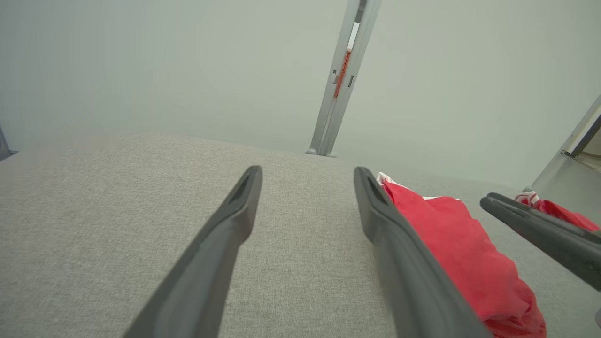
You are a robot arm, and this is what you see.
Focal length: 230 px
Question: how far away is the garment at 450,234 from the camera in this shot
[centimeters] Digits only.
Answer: 23.9

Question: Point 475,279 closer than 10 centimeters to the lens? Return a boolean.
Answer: false

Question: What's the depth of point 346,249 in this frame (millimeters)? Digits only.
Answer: 258

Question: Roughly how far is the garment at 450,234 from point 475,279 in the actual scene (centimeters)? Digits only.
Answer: 4.7

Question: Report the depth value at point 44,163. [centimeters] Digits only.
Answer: 28.5

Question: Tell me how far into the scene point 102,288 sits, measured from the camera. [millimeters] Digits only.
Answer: 173

